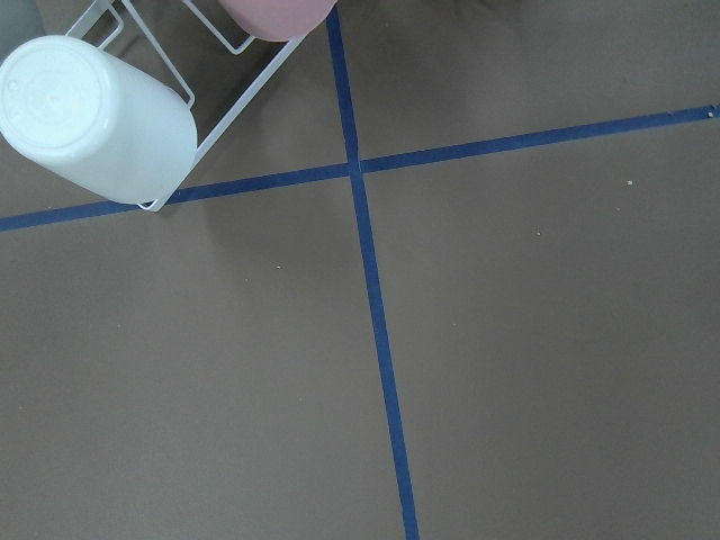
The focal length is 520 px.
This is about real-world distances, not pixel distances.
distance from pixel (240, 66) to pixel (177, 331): 20.5 cm.
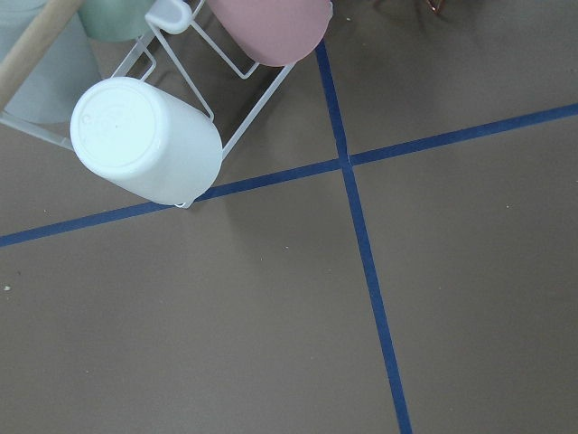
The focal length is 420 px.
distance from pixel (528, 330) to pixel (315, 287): 18.4 cm.
